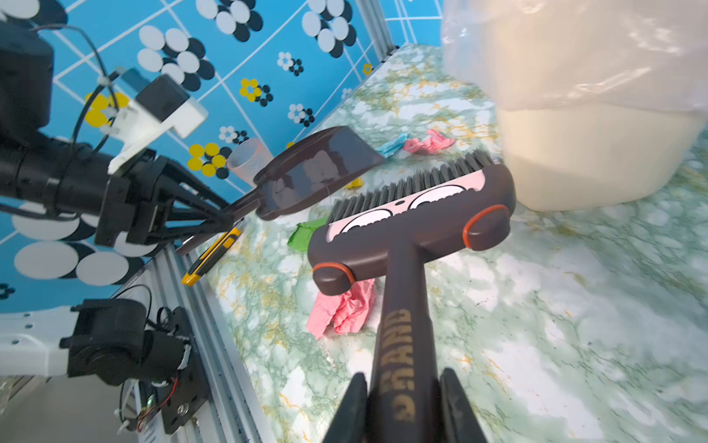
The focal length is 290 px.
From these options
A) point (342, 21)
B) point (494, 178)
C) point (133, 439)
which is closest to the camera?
point (494, 178)

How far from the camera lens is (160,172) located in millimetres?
317

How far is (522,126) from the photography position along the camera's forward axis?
254 millimetres

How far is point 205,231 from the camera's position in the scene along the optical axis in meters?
0.347

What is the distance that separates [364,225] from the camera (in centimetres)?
18.0

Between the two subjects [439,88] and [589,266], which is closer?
[589,266]

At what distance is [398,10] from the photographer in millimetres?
709

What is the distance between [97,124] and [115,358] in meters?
0.403

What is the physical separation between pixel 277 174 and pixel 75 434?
536mm

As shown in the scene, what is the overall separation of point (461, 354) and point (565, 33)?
0.294 m

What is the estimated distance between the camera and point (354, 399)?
0.079m

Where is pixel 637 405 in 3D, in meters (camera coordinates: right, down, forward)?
(0.249, 0.153, 0.220)

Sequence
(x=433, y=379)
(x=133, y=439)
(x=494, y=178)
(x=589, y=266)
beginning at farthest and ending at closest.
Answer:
(x=133, y=439)
(x=589, y=266)
(x=494, y=178)
(x=433, y=379)

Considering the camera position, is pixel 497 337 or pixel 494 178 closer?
pixel 494 178

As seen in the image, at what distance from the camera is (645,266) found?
26.5 centimetres

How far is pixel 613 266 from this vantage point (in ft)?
0.917

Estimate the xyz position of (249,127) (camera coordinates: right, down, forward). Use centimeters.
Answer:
(-24.2, -21.1, 74.0)

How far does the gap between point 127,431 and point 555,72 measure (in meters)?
0.693

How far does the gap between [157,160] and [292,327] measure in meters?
0.263

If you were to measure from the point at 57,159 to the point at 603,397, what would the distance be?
523mm

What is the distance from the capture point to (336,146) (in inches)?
14.78

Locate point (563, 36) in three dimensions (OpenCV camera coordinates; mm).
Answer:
(135, -112, 168)

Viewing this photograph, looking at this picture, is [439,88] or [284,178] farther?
[439,88]
